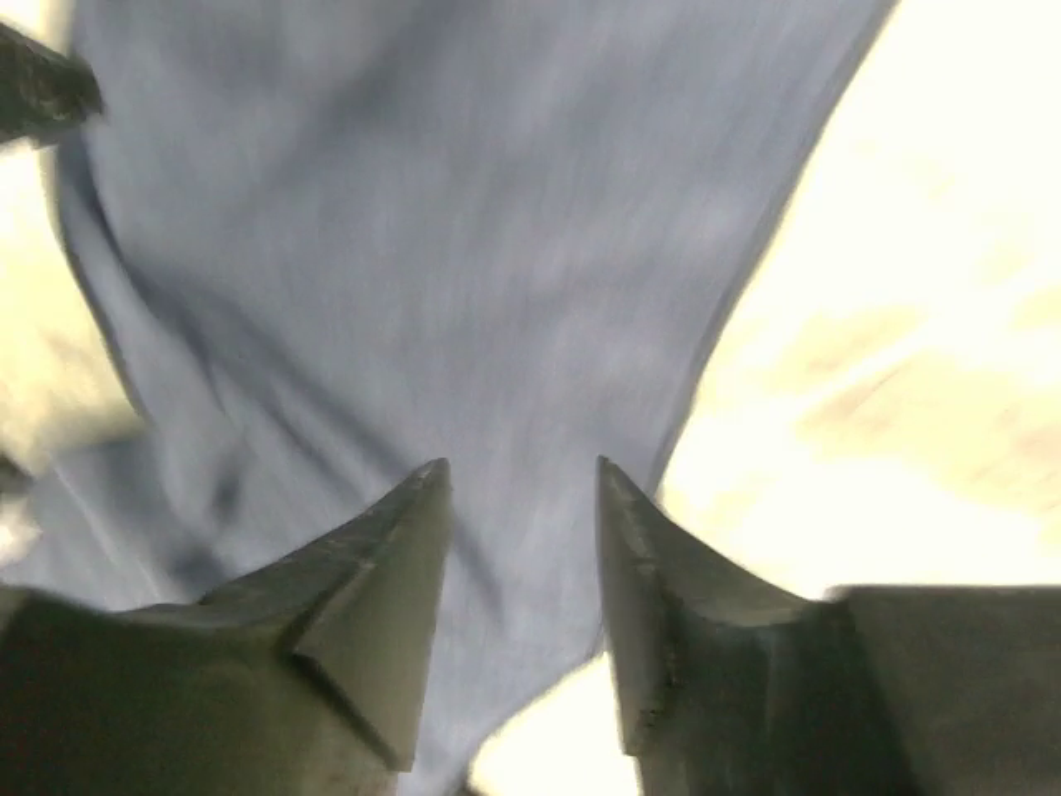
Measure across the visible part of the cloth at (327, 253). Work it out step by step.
Physical span ≈ 29.1 cm
Endpoints: (74, 138), (683, 416)
Span in the image = √((683 - 74)² + (416 - 138)²) = 669 px
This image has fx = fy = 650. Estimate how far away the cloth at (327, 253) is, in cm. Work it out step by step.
Distance from the camera = focal length · physical span / span in the image = 650 · 29.1 / 669 = 28.3 cm
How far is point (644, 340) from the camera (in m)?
0.248
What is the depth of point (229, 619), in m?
0.060
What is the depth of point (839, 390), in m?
0.236
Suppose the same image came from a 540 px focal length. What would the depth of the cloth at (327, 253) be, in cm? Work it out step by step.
Distance from the camera = focal length · physical span / span in the image = 540 · 29.1 / 669 = 23.5 cm
